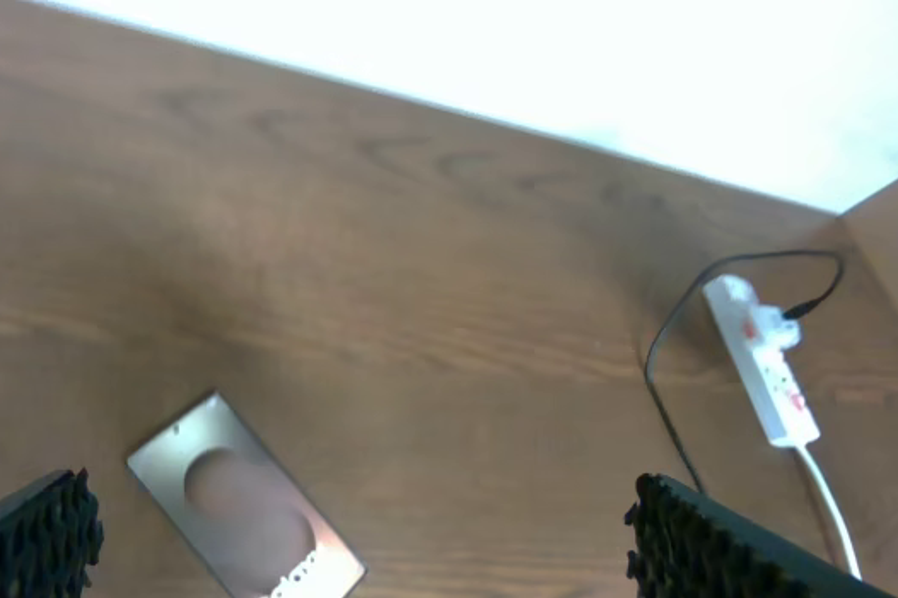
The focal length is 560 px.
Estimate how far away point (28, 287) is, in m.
0.39
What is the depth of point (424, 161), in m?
0.61
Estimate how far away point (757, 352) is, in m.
0.63
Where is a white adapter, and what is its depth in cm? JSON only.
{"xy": [758, 334], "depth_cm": 61.5}
